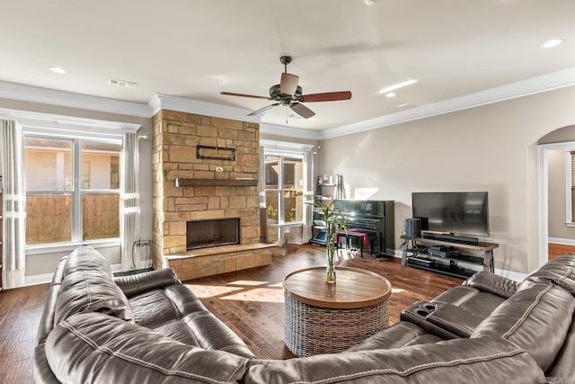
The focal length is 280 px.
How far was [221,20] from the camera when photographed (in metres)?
2.43

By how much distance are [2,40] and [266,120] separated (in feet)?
13.0

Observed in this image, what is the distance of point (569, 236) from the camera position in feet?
19.3

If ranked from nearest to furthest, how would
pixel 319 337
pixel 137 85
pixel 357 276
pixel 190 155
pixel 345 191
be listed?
pixel 319 337, pixel 357 276, pixel 137 85, pixel 190 155, pixel 345 191

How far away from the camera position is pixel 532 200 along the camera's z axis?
4.00m

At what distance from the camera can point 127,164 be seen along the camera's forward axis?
4.62 meters

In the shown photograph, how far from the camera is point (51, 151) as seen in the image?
14.2 feet

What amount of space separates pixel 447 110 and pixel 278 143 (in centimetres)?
340

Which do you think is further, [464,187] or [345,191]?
[345,191]

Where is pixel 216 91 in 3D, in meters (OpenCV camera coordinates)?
(-1.06, -1.49, 4.16)

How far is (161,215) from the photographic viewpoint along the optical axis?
14.8 ft

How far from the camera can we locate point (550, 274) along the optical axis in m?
1.65

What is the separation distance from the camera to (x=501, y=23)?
2498 millimetres

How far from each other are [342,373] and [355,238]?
526 cm

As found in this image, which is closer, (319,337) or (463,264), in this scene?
(319,337)

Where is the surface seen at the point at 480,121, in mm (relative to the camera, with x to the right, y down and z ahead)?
(3009, -1094, 4398)

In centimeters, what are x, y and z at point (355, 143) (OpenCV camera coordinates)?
(154, -110, 641)

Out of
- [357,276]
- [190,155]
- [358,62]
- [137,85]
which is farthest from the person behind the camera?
[190,155]

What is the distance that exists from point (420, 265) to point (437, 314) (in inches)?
130

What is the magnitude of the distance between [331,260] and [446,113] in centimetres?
376

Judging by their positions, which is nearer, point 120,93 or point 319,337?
point 319,337

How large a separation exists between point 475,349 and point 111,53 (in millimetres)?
3806

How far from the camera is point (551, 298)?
48.1 inches
